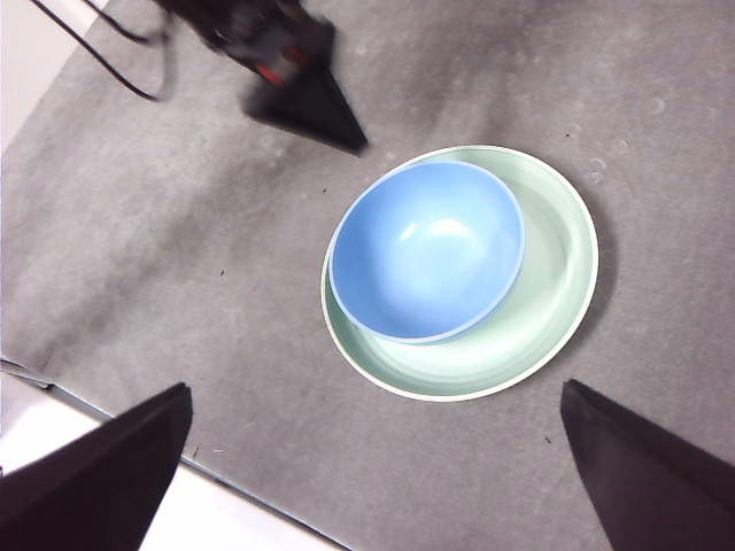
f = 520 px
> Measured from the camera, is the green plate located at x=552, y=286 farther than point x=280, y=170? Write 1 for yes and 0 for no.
0
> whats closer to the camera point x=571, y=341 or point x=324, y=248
point x=571, y=341
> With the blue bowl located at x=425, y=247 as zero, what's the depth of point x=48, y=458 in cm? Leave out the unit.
-32.3
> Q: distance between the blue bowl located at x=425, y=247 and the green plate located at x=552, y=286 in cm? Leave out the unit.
10.3
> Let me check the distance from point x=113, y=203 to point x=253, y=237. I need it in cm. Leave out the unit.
21.2
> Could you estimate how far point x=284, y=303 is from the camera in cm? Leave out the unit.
43.9
